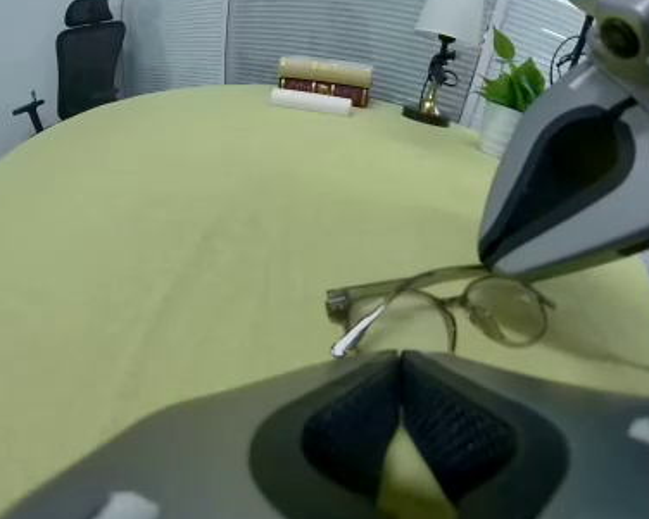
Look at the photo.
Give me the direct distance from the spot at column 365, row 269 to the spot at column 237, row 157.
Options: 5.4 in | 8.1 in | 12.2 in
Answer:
8.1 in
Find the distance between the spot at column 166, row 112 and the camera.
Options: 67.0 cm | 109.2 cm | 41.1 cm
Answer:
41.1 cm
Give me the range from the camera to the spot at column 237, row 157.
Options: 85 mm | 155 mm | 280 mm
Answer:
280 mm
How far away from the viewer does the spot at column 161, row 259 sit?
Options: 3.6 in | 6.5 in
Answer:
6.5 in
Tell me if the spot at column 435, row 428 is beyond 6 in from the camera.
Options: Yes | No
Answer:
No
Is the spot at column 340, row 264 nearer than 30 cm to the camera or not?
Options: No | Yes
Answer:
Yes
